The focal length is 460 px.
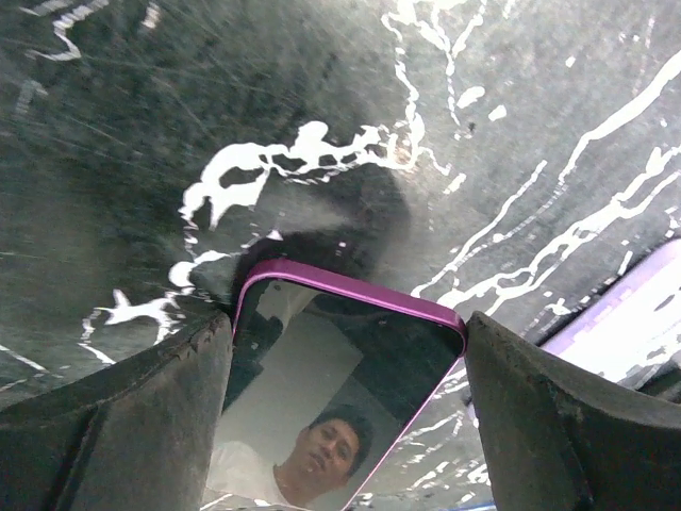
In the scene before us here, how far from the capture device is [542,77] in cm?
12.2

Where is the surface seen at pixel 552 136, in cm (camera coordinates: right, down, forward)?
(6.5, -3.6, 13.9)

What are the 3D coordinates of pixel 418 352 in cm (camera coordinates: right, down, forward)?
(2.5, 3.1, 14.7)

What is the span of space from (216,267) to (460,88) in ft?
0.27

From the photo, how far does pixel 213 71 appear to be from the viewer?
0.315 ft

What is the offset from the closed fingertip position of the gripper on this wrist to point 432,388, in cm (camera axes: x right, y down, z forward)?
(3.0, 2.7, 0.9)

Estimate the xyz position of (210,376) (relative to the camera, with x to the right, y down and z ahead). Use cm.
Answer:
(-3.4, 3.2, 12.2)

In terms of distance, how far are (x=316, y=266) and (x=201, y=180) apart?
1.88 inches

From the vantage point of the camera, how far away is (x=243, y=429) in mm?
183

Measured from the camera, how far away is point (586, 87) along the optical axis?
129mm

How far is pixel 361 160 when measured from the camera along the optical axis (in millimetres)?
123

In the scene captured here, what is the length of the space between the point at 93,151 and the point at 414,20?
0.07 metres

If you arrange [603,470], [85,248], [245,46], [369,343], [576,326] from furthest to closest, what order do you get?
[576,326]
[369,343]
[85,248]
[245,46]
[603,470]

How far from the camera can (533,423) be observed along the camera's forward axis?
86 mm

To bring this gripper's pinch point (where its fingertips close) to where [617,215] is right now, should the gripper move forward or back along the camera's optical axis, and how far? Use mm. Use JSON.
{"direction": "forward", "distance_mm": 31}

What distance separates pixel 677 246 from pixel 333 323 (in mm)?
173

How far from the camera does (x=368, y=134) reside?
118mm

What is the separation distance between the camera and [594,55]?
0.400ft

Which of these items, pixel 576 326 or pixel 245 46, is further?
pixel 576 326

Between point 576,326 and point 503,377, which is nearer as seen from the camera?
point 503,377

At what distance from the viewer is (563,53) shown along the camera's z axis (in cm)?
11.9

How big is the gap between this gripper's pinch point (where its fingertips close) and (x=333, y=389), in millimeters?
31

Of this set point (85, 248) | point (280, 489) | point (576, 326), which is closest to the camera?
point (85, 248)

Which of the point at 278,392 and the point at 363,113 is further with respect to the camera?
the point at 278,392

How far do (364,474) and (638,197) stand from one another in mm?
159

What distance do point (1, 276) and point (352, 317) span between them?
0.303 ft

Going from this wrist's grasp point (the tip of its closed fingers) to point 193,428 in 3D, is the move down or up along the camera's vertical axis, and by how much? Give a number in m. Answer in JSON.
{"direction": "down", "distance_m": 0.022}
